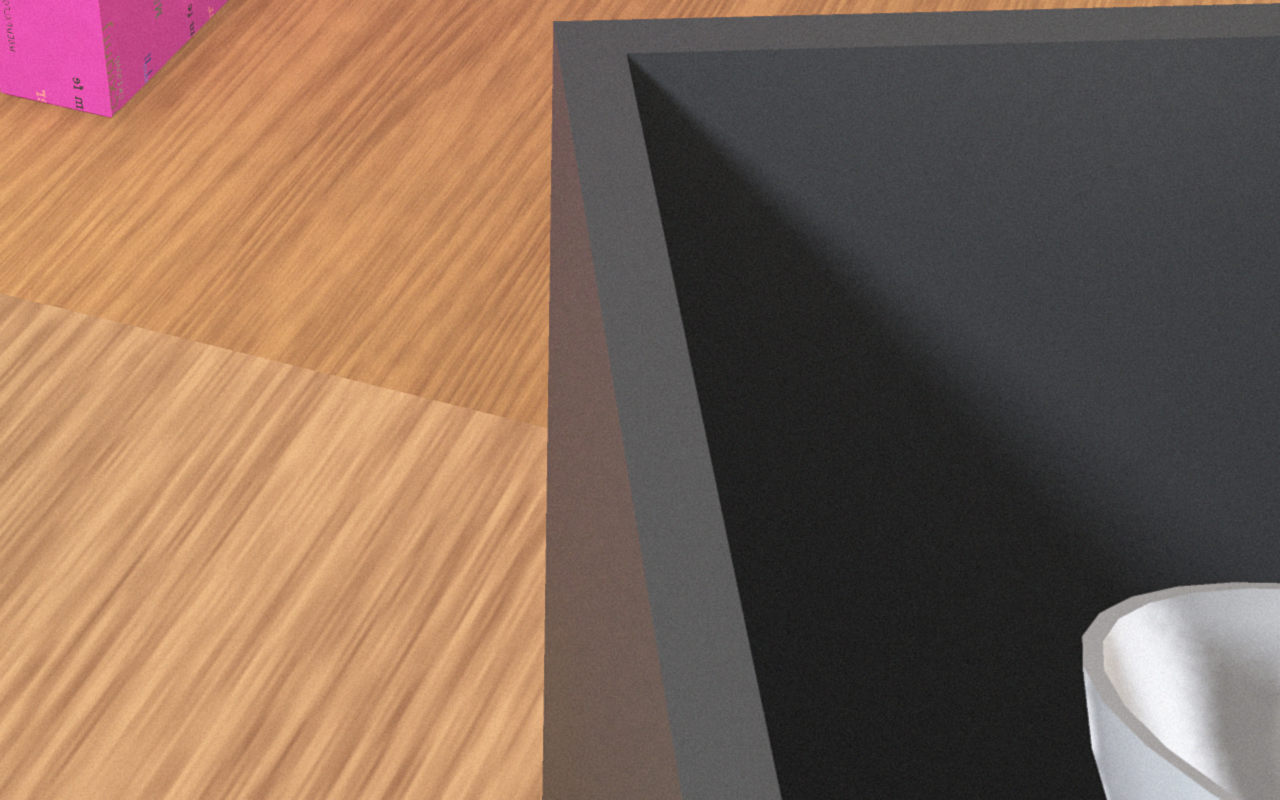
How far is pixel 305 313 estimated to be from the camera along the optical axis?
1844 millimetres

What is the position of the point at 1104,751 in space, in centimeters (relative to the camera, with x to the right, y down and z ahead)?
(6.3, 4.7, 32.7)

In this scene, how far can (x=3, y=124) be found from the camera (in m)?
2.037

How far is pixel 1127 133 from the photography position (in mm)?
461

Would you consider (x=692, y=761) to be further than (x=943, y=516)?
No

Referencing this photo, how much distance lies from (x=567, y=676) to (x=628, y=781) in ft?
0.378

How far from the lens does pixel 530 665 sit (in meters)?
0.625

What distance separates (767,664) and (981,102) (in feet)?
0.484

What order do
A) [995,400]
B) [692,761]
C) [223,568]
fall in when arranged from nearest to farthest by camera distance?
[692,761], [995,400], [223,568]

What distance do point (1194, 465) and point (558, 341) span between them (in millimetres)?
145

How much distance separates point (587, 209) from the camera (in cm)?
39.8

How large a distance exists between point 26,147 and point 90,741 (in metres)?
1.489

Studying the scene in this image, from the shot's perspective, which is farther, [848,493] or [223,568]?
[223,568]

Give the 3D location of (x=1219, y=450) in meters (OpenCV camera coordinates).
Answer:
(0.123, 0.011, 0.514)

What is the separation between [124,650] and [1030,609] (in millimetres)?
236

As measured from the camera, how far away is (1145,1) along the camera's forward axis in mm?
2272

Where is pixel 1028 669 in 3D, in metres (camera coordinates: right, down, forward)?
(0.088, 0.061, 0.549)

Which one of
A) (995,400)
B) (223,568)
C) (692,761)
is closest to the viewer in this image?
(692,761)

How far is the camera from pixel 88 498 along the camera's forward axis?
67.0cm

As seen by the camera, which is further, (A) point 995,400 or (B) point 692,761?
(A) point 995,400

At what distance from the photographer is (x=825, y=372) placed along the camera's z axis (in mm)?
489

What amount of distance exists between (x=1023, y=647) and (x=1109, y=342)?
86mm

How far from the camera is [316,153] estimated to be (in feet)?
6.623
